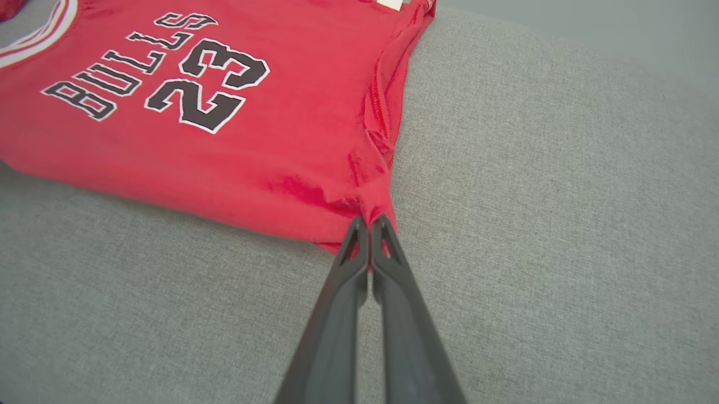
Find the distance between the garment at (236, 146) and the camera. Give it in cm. approximately 20.5 centimetres
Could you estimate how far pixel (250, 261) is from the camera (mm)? approximately 182 millimetres
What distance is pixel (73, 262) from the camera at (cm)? approximately 18.3 centimetres
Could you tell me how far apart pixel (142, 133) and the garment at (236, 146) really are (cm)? approximately 7.5 centimetres
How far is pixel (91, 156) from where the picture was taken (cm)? approximately 18.6 centimetres
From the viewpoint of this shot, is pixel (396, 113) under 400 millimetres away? yep
